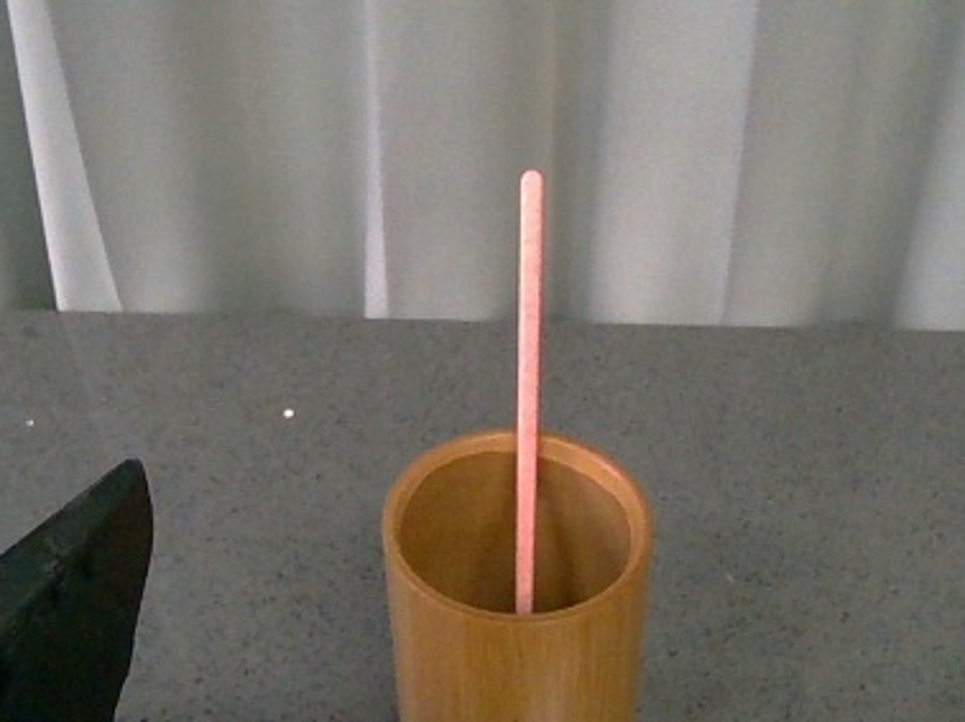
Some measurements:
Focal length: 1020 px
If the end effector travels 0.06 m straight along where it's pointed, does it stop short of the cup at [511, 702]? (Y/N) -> Y
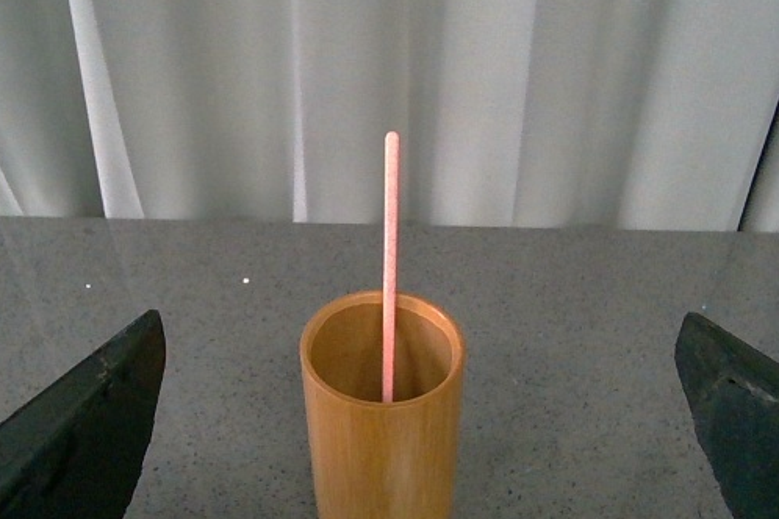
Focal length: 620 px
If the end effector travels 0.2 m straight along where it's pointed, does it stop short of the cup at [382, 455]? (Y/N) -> N
